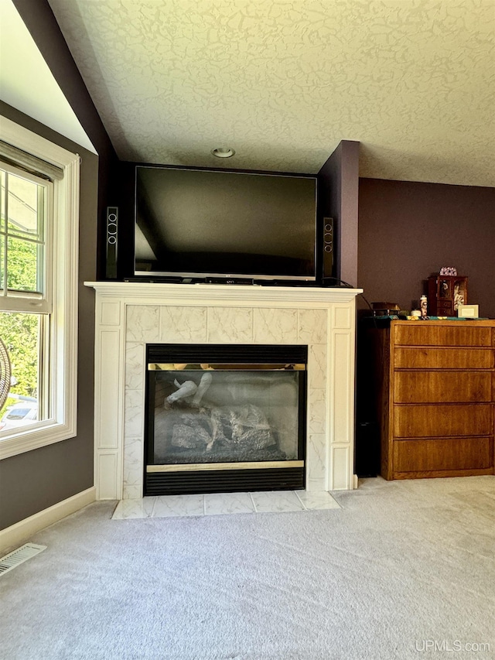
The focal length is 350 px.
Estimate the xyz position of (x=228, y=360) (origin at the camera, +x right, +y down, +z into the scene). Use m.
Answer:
(-0.13, 0.21, 2.42)

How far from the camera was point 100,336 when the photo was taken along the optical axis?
2.25m

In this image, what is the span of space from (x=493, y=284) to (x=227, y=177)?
8.89 feet

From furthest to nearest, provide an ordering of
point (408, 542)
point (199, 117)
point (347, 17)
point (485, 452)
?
point (485, 452)
point (199, 117)
point (408, 542)
point (347, 17)

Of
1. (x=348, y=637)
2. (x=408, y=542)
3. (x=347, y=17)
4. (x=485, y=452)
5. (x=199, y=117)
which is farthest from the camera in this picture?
(x=485, y=452)

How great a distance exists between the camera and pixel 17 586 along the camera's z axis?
1429 millimetres

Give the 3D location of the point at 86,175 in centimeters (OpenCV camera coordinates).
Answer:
(-99, -95, 216)

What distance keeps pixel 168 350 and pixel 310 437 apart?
1149 mm

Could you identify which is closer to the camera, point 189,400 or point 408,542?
point 408,542

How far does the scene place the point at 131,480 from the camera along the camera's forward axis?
2.29 meters

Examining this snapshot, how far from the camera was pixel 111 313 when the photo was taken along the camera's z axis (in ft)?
7.41

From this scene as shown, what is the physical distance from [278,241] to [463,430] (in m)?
1.98

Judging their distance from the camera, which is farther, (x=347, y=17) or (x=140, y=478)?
(x=140, y=478)

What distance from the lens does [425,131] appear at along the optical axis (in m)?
2.36

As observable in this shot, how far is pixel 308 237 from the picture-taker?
2670 mm

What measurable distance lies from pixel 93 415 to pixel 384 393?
2.04m

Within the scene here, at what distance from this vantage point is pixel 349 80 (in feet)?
6.17

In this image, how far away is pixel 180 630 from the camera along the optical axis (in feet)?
4.03

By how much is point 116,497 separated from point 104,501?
7 centimetres

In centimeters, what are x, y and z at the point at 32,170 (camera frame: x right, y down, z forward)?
(-114, -84, 186)

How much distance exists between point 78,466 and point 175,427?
63cm

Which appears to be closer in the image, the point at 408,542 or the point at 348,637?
the point at 348,637

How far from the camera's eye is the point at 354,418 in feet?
8.31
